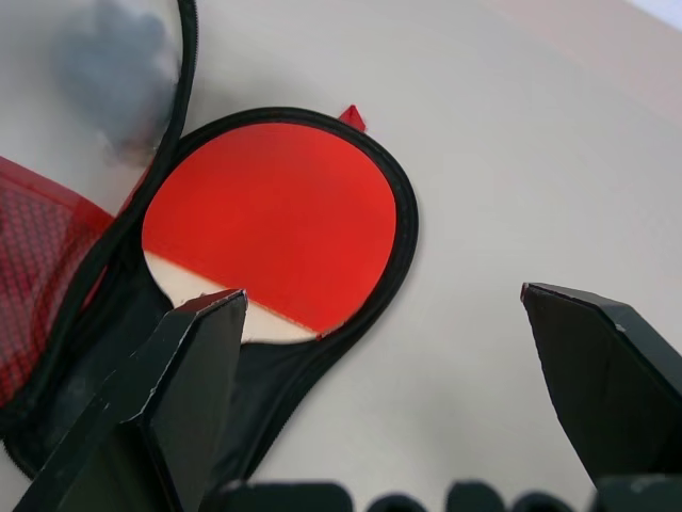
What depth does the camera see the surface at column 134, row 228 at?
Maybe 9.4 inches.
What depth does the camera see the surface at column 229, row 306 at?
Maybe 3.6 inches.
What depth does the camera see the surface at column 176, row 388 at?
Maybe 2.5 inches.
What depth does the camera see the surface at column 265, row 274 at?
Maybe 9.3 inches.
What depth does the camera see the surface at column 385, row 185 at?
Maybe 10.9 inches.
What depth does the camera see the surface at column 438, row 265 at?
Maybe 10.4 inches.
